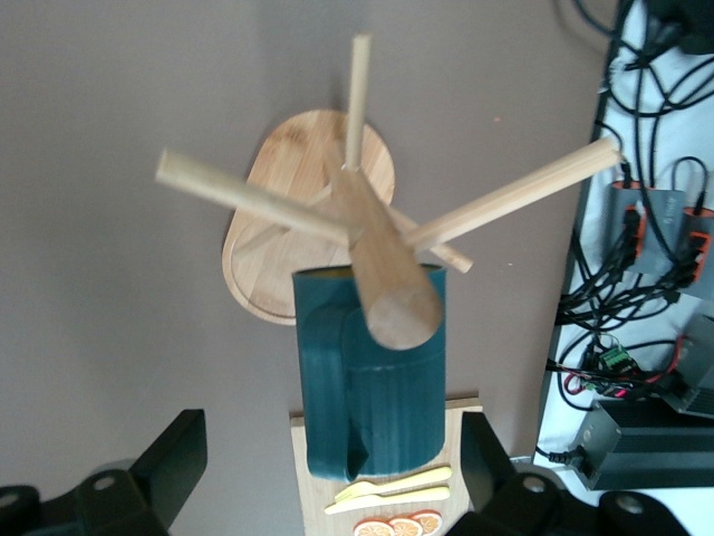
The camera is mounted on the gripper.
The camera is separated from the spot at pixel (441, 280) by 16 centimeters.
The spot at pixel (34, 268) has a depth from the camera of 41 centimeters.
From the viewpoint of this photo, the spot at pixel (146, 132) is 37 centimeters away.
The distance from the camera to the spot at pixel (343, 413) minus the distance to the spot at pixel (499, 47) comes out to -20 centimeters.
